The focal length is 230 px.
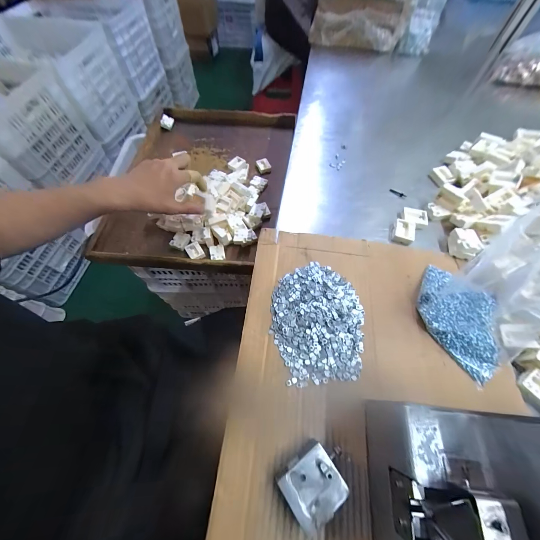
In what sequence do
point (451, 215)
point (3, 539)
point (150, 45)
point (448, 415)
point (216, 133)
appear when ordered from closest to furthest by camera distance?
point (448, 415) → point (3, 539) → point (451, 215) → point (216, 133) → point (150, 45)

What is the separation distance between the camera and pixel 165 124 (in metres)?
0.665

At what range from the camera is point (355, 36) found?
645 mm

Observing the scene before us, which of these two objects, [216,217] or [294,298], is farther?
[216,217]

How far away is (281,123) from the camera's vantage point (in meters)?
0.664

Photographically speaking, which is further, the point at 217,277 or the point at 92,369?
the point at 217,277

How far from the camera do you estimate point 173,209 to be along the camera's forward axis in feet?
1.239

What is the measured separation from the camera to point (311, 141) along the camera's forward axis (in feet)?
1.555

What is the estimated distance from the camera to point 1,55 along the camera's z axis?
1.121 m

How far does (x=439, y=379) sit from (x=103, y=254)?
56.1cm

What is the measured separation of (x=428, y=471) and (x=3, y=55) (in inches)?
81.09

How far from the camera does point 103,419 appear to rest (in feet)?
1.079

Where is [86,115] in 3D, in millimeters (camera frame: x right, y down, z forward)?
(-855, -717, 1081)

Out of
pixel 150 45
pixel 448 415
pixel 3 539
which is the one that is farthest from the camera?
pixel 150 45

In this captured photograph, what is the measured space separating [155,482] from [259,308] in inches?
10.85

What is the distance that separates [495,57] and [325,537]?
1129 millimetres

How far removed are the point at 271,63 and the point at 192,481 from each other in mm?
2255

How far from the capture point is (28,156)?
2.820 feet

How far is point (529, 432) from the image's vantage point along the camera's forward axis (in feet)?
0.473

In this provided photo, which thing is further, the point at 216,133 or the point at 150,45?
the point at 150,45

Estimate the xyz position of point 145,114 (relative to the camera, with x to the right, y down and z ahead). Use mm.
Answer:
(-782, -976, 1455)

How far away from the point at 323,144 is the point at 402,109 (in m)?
0.419

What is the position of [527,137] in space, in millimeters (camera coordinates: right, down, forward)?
(482, -248, 435)
